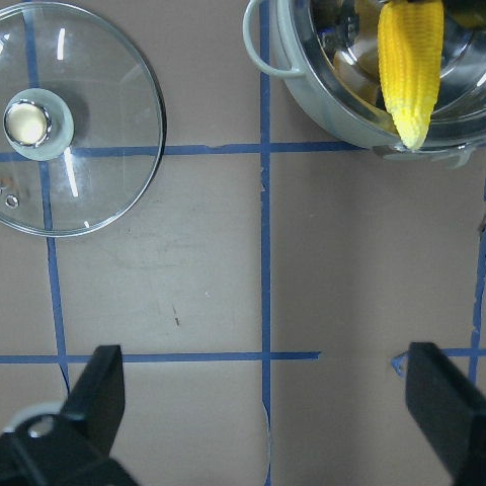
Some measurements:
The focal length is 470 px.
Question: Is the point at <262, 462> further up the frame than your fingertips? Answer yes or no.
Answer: No.

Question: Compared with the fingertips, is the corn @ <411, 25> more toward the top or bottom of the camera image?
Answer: Top.

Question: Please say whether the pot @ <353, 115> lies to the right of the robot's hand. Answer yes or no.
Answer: Yes.

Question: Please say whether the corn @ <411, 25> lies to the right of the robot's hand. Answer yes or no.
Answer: Yes.

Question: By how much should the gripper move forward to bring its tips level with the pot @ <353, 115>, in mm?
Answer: 230 mm.

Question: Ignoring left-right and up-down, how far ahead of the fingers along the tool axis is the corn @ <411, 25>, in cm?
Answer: 20.5 cm.

